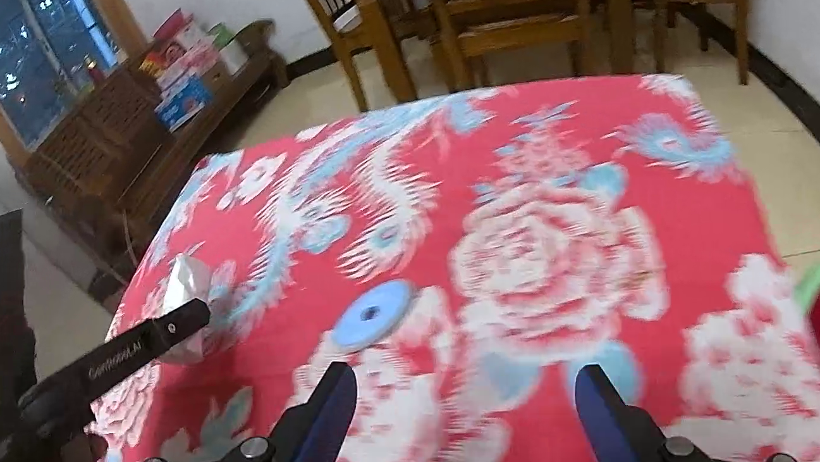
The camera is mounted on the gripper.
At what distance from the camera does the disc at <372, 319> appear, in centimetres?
approximately 20.3 cm

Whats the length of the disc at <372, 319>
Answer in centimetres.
approximately 5.2 cm

